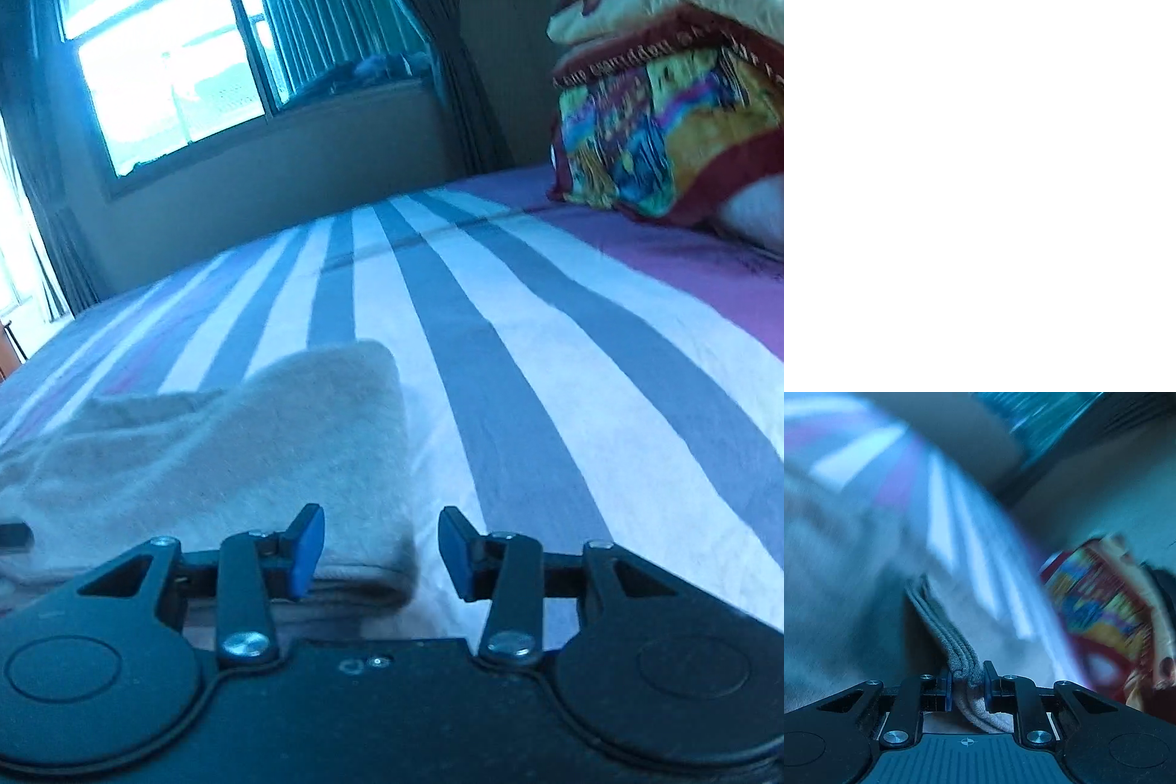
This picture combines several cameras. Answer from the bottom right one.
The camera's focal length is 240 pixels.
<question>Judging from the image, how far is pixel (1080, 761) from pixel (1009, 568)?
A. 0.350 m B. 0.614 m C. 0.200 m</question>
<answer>B</answer>
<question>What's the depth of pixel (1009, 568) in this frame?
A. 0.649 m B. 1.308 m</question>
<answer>A</answer>
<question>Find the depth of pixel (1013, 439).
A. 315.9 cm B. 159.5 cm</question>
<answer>B</answer>
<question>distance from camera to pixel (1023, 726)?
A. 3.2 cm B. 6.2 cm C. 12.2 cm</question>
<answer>B</answer>
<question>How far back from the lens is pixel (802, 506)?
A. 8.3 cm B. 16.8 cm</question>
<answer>B</answer>
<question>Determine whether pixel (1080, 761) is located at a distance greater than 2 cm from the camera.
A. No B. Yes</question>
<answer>B</answer>
